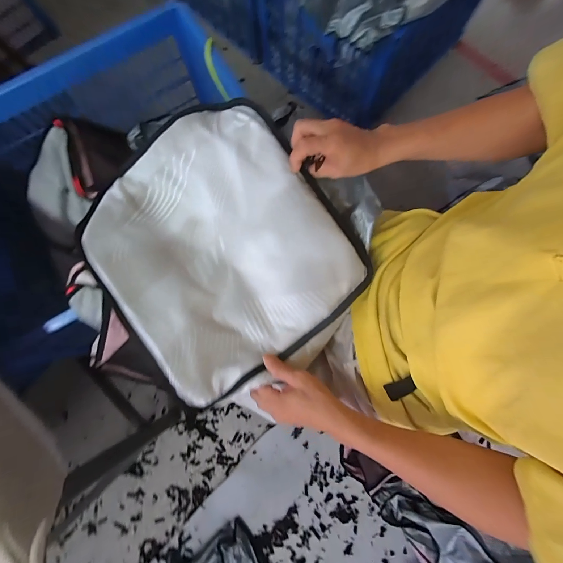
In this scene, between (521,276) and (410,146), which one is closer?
(521,276)

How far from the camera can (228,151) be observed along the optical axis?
0.430 metres

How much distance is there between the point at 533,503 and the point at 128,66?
1.167m

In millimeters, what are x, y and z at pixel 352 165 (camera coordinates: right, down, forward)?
(100, -165, 410)

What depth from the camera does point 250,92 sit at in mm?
1289

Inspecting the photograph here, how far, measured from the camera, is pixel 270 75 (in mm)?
1297

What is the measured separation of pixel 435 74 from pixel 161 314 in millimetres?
1651

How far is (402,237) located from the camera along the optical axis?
0.469 meters

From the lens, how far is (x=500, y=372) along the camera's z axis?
0.292m

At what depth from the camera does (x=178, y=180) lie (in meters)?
0.464

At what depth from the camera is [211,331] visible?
1.430 feet

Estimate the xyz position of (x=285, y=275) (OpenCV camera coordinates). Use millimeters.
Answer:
(6, -10, 443)

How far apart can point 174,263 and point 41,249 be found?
2.308 ft

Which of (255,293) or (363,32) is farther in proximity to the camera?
(363,32)

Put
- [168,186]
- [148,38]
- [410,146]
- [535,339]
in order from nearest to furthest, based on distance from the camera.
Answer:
[535,339] → [410,146] → [168,186] → [148,38]

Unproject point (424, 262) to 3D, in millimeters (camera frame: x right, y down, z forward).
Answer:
(197, -26, 397)

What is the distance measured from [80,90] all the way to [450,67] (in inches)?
60.20

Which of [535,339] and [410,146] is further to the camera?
[410,146]

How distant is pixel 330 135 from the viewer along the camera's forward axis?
0.383 meters

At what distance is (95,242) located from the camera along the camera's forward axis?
404 mm

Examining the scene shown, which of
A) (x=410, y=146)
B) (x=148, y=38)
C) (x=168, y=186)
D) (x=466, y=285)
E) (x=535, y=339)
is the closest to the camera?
(x=535, y=339)

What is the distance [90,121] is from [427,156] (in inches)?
36.97

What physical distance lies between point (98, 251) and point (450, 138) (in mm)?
516
